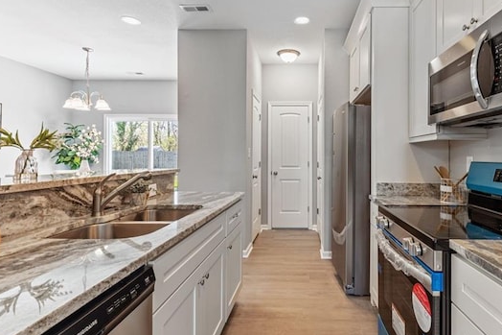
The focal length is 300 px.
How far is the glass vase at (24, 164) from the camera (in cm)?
139.2
